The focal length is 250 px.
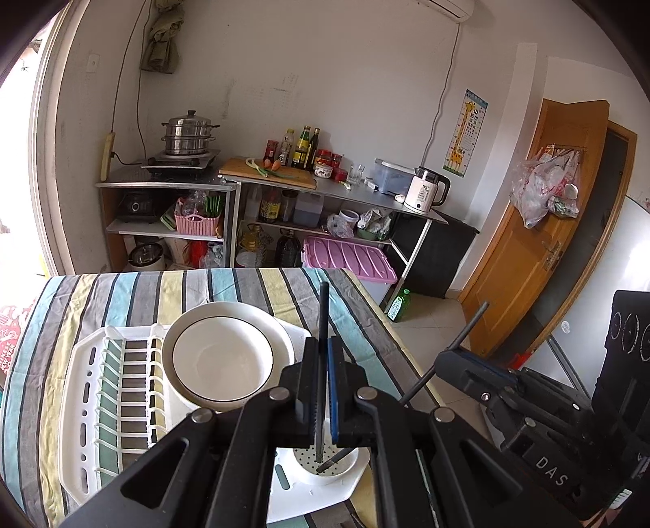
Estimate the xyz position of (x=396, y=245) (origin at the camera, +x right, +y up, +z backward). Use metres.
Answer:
(0.502, 0.227, -1.598)

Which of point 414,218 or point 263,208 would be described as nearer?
point 263,208

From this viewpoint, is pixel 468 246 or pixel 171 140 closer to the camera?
pixel 171 140

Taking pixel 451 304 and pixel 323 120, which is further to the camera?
pixel 451 304

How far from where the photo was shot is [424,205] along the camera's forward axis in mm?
1185

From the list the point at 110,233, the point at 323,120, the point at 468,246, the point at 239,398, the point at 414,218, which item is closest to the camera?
the point at 239,398

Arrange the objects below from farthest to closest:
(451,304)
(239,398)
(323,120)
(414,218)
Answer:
(451,304), (414,218), (323,120), (239,398)

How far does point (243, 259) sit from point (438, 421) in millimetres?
1419

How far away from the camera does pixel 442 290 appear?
6.439 ft

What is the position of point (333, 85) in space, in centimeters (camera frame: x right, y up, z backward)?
(7.3, 111.5, -112.0)

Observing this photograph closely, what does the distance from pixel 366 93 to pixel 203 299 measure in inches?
57.28

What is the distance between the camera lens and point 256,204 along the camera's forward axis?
1349 millimetres

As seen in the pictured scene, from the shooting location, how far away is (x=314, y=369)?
92 millimetres

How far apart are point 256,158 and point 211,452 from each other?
1.509 metres

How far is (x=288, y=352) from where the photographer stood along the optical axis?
0.279 meters

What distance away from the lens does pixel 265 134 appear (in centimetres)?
123.7

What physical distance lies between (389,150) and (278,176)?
822 mm

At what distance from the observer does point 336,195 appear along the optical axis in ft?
3.528

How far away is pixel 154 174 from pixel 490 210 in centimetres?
216.5

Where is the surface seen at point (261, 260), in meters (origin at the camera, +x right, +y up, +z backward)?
(-0.360, 0.113, -1.471)

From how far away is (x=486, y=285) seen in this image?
1644mm

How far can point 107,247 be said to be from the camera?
96.7 cm

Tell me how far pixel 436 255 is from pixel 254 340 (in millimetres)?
1749
